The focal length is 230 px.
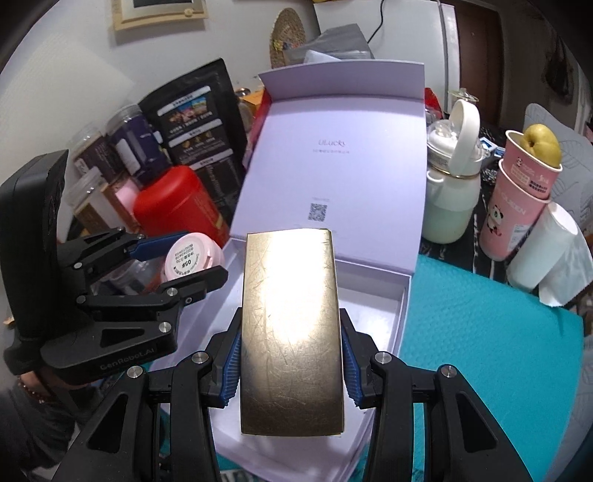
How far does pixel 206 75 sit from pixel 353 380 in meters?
0.353

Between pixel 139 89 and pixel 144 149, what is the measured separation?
205 millimetres

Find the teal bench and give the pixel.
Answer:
(482,334)

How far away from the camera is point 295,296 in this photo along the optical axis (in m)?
0.102

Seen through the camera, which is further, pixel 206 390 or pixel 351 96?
pixel 351 96

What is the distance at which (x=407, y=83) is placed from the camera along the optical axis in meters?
0.194

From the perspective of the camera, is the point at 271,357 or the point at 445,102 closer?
the point at 271,357

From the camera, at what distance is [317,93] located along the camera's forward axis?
0.262m

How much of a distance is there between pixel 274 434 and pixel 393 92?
1.129ft

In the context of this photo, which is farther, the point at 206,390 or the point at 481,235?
the point at 481,235

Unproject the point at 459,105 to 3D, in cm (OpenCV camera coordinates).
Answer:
(19.4, -17.0, 16.8)

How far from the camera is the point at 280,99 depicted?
29.0 centimetres

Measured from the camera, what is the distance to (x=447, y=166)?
0.628 ft

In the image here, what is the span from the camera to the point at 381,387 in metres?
0.062

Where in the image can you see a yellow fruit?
(541, 145)

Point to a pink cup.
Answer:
(519, 200)

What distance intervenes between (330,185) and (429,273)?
16.2 cm

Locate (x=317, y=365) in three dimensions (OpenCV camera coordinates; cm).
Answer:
(1.1, 4.7, 8.7)

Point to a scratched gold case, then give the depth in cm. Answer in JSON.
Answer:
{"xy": [291, 334], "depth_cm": 9.4}

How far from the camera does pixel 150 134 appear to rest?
0.778 ft

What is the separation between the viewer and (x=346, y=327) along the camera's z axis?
0.313ft
